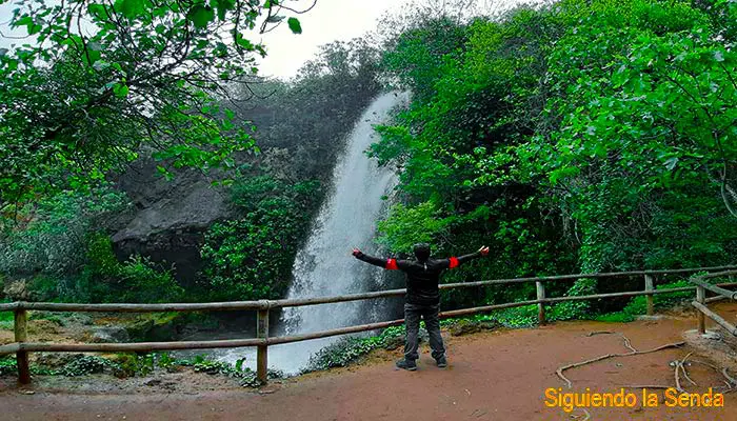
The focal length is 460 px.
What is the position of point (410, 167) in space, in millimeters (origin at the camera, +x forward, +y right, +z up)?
(12945, 1176, 1206)

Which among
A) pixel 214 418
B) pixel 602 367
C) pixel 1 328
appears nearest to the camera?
pixel 214 418

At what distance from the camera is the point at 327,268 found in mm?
16297

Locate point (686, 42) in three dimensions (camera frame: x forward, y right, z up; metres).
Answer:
(4.22, 2.94, 1.55)

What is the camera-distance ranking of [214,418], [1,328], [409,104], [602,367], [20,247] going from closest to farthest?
[214,418] < [602,367] < [1,328] < [20,247] < [409,104]

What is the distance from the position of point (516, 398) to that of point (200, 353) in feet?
32.3

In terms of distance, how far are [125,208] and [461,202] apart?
43.0 ft

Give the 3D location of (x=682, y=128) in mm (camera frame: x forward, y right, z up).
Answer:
(4910, 3372, 875)

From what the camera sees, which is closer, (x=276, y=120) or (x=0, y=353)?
(x=0, y=353)

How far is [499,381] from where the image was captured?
500 centimetres

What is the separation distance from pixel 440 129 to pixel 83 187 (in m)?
10.3

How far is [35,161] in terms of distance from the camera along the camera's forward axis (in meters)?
4.75

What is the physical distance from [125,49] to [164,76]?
52 centimetres

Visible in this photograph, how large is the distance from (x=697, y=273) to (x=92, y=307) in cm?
1127

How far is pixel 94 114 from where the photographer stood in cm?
486

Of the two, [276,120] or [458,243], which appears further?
[276,120]

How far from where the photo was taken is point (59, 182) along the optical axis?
655cm

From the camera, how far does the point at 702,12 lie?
1093cm

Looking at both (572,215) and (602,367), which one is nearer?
(602,367)

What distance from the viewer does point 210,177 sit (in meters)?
19.4

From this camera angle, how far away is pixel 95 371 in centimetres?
547

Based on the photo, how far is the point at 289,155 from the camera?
67.2 ft

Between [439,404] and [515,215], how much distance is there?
31.9ft
